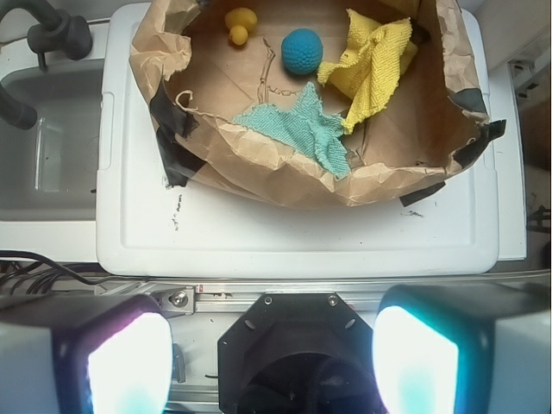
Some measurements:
The blue cloth at x=306, y=133 appears at a camera distance of 0.25 m.
The estimated depth of the spot at pixel x=15, y=147 from the camera is 0.34 m.
When the spot at pixel x=395, y=132 and the spot at pixel x=398, y=67 are compared by distance to the camera, the closer is the spot at pixel x=398, y=67.
A string stretched from the spot at pixel x=183, y=164 to the blue cloth at x=306, y=133 would measure 0.11 m.
The spot at pixel x=405, y=139 and the spot at pixel x=520, y=34 are 0.14 m apart.
